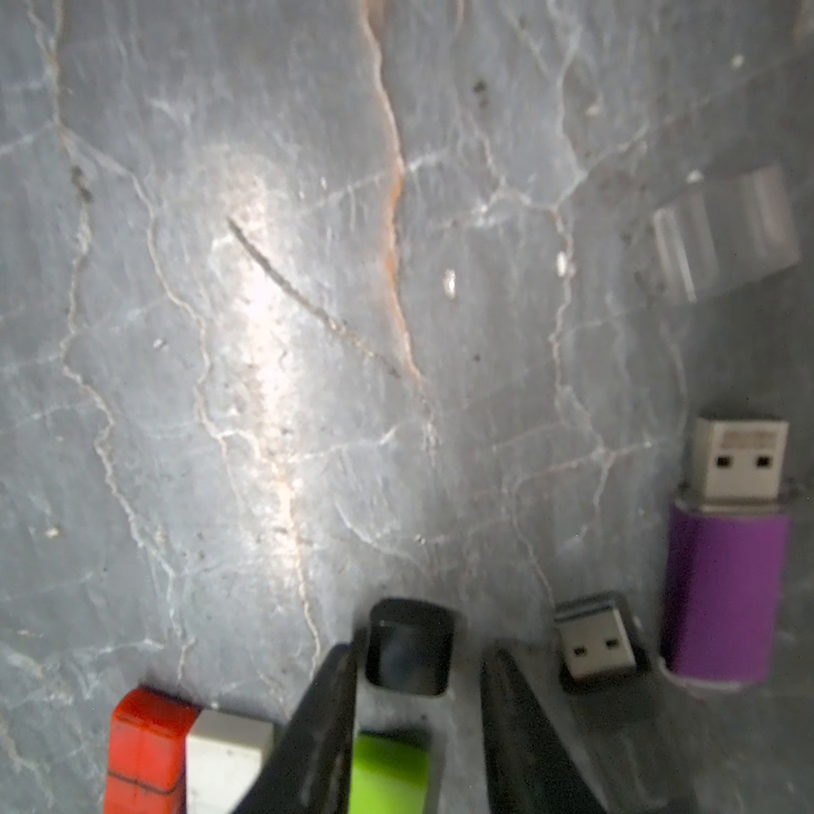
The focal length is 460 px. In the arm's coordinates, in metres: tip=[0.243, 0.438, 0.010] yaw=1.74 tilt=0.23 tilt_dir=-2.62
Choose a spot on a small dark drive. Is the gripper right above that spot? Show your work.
Small dark drive: at (597, 644)
Where the gripper would land: (428, 668)
Gap right in the picture ≈ 0.032 m
Gap up in the picture ≈ 0.013 m
Picture right, in the arm's axes = (cos(yaw), sin(yaw)) = (cos(1.74), sin(1.74)) = (-0.168, 0.986)
Picture up, in the arm's axes = (-sin(yaw), cos(yaw)) = (-0.986, -0.168)
Move = gap right × picture right + gap up × picture up = 0.032 × (-0.168, 0.986) + 0.013 × (-0.986, -0.168) = (-0.018, 0.029) m
Goal = tip + move = (0.243, 0.438) + (-0.018, 0.029) = (0.225, 0.467) m
Length of the move = √((-0.018)² + 0.029²) = 0.034 m
Lined up (within 0.02 m)? 0.034 ≥ 0.02, so no
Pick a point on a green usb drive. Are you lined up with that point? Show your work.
Green usb drive: at (390, 772)
Where the gripper would land: (428, 668)
Gap right in the picture ≈ -0.006 m
Gap up in the picture ≈ -0.020 m
Picture right, in the arm's axes = (cos(yaw), sin(yaw)) = (cos(1.74), sin(1.74)) = (-0.168, 0.986)
Picture up, in the arm's axes = (-sin(yaw), cos(yaw)) = (-0.986, -0.168)
Move = gap right × picture right + gap up × picture up = -0.006 × (-0.168, 0.986) + (-0.020) × (-0.986, -0.168) = (0.021, -0.003) m
Goal = tip + move = (0.243, 0.438) + (0.021, -0.003) = (0.264, 0.435) m
Length of the move = √(0.021² + (-0.003)²) = 0.021 m
Lined up (within 0.02 m)? 0.021 ≥ 0.02, so no
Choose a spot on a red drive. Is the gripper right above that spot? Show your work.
Red drive: at (146, 754)
Where the gripper would land: (428, 668)
Gap right in the picture ≈ -0.063 m
Gap up in the picture ≈ -0.024 m
Picture right, in the arm's axes = (cos(yaw), sin(yaw)) = (cos(1.74), sin(1.74)) = (-0.168, 0.986)
Picture up, in the arm's axes = (-sin(yaw), cos(yaw)) = (-0.986, -0.168)
Move = gap right × picture right + gap up × picture up = -0.063 × (-0.168, 0.986) + (-0.024) × (-0.986, -0.168) = (0.034, -0.058) m
Goal = tip + move = (0.243, 0.438) + (0.034, -0.058) = (0.277, 0.380) m
Length of the move = √(0.034² + (-0.058)²) = 0.067 m
Lined up (within 0.02 m)? 0.067 ≥ 0.02, so no
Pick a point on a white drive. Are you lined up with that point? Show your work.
White drive: at (227, 765)
Where the gripper would land: (428, 668)
Gap right in the picture ≈ -0.044 m
Gap up in the picture ≈ -0.025 m
Picture right, in the arm's axes = (cos(yaw), sin(yaw)) = (cos(1.74), sin(1.74)) = (-0.168, 0.986)
Picture up, in the arm's axes = (-sin(yaw), cos(yaw)) = (-0.986, -0.168)
Move = gap right × picture right + gap up × picture up = -0.044 × (-0.168, 0.986) + (-0.025) × (-0.986, -0.168) = (0.032, -0.039) m
Goal = tip + move = (0.243, 0.438) + (0.032, -0.039) = (0.275, 0.399) m
Length of the move = √(0.032² + (-0.039)²) = 0.050 m
Lined up (within 0.02 m)? 0.050 ≥ 0.02, so no
